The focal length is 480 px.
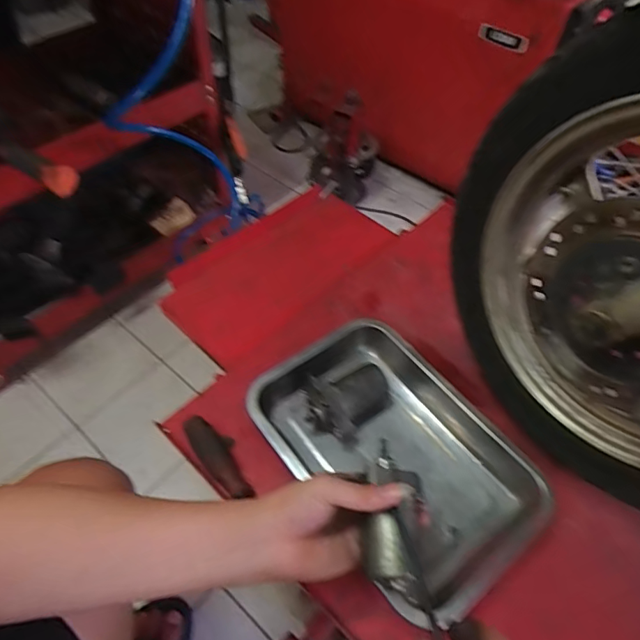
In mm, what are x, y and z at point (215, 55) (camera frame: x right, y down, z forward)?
(-311, -791, 1437)

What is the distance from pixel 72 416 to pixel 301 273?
23.41 inches

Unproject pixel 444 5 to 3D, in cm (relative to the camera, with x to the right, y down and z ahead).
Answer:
(35.8, -90.4, 137.4)

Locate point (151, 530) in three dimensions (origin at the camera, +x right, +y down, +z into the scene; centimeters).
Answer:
(-13.1, 16.3, 36.9)

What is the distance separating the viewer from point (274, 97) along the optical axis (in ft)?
6.386

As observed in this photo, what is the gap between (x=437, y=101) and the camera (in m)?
1.525

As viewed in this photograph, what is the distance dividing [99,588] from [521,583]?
1.393 ft

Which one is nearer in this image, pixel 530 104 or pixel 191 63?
pixel 530 104

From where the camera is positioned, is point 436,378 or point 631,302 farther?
point 436,378

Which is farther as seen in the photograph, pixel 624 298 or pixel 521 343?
pixel 521 343

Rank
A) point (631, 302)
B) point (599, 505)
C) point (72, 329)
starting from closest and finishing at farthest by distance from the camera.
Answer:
1. point (631, 302)
2. point (599, 505)
3. point (72, 329)

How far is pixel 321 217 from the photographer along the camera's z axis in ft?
2.457

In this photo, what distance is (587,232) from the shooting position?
0.405 m

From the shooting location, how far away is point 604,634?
1.542 feet

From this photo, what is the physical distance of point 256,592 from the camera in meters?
0.743

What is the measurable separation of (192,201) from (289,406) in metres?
0.687

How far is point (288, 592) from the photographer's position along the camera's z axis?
0.743 meters

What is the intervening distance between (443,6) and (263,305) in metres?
1.220

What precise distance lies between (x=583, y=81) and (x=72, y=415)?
989mm

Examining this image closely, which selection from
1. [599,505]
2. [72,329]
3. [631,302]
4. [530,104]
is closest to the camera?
[631,302]

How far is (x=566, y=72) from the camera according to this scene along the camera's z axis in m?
0.384

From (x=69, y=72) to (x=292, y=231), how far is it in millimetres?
591

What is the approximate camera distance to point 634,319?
34.3 cm
